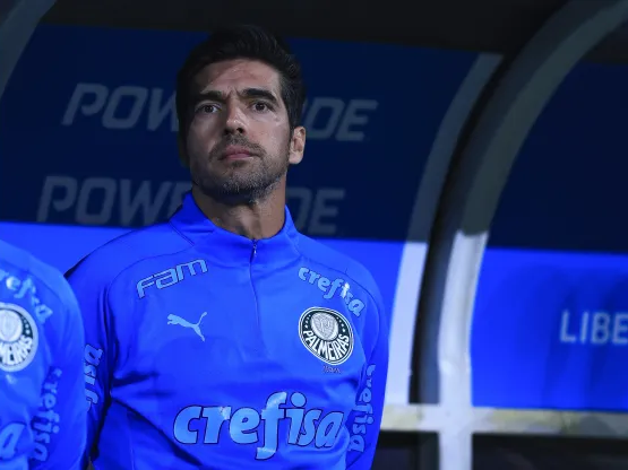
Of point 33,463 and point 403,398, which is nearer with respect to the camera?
point 33,463

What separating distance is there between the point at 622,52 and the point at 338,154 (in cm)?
100

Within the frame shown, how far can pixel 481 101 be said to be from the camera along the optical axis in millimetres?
6942

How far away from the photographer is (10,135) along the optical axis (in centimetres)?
627

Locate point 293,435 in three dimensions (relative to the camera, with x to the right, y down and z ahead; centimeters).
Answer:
(-5, 51, 602)

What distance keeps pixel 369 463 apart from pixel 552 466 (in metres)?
0.82

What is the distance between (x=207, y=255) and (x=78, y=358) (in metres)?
0.47

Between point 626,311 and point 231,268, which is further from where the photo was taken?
point 626,311

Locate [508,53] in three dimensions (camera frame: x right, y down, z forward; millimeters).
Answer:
(571, -532, 6941)

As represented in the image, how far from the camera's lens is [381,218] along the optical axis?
22.4 ft

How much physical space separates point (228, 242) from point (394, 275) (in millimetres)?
863

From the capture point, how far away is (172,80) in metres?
6.39

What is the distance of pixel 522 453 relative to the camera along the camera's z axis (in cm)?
708

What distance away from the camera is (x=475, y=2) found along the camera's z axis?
677 cm

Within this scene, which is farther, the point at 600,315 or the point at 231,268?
the point at 600,315

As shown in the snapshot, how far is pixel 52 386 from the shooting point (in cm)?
585

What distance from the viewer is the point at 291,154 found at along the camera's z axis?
640 centimetres

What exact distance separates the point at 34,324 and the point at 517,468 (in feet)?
6.00

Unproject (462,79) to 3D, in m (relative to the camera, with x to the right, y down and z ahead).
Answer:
(0.43, -0.45, 6.89)

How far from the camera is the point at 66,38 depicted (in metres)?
6.31

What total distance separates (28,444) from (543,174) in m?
2.05
